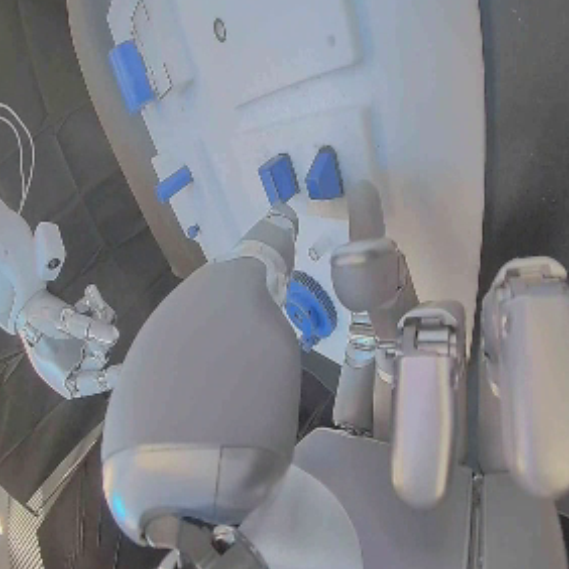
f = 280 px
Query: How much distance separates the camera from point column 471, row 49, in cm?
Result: That's 6.7 cm.
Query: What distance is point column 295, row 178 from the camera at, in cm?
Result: The camera is 16.5 cm from point column 295, row 178.
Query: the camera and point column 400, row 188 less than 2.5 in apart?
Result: no
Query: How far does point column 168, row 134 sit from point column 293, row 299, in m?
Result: Roughly 0.218 m.
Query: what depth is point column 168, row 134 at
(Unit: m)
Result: Roughly 0.290 m from the viewpoint.
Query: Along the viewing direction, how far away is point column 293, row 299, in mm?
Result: Close to 225 mm.
